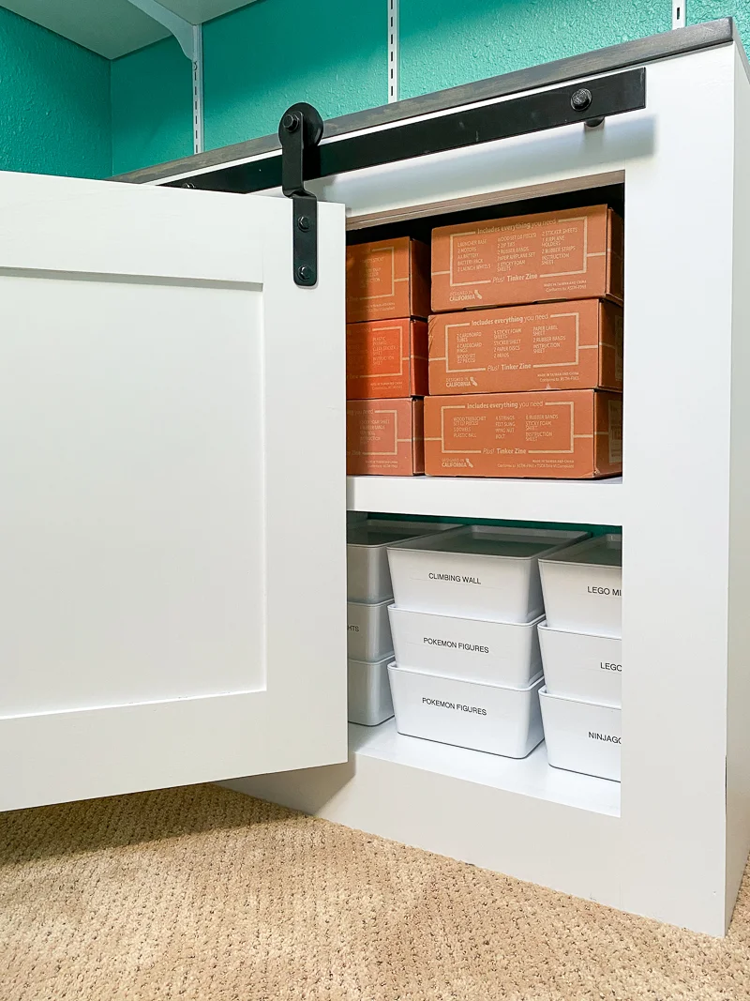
### Could you figure out which of the black barn door hardware at pixel (x=440, y=131) and the surface at (x=40, y=0) is farther away? Reply in plain English.
From the camera's viewpoint, the farther of the black barn door hardware at pixel (x=440, y=131) and the surface at (x=40, y=0) is the surface at (x=40, y=0).

### Camera distance of the orange cardboard box at pixel (x=525, y=435)? Reply in plain English.
The orange cardboard box at pixel (x=525, y=435) has a depth from the camera of 1.43 meters.

### How far does the camera sit from the white plastic storage bin at pixel (x=476, y=570)? Reply in plain English.
In this image, the depth of the white plastic storage bin at pixel (x=476, y=570) is roughly 1.52 meters.

